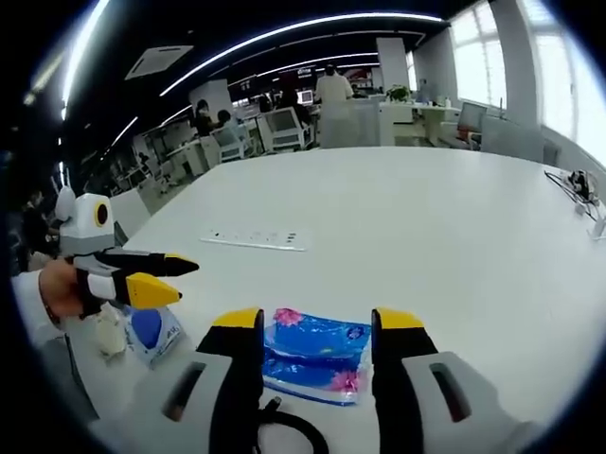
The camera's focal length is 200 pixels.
Input: Depth-wise, how much farther is point (345, 222) than point (383, 249)? Roughly is fine.
Output: 8 cm, approximately.
Input: How far is point (363, 182) from where the picture was taken? Roughly is fine.
Output: 53 cm from the camera.
Input: What is the distance between the camera and point (440, 97)? Roughly is fine.
Output: It's 233 cm away.
Input: i need the depth for point (316, 254)
Roughly is fine.
Output: It's roughly 34 cm from the lens.
Input: Does the camera see point (474, 299) from a shorter distance than point (451, 142)? Reply YES or NO.
Output: YES.
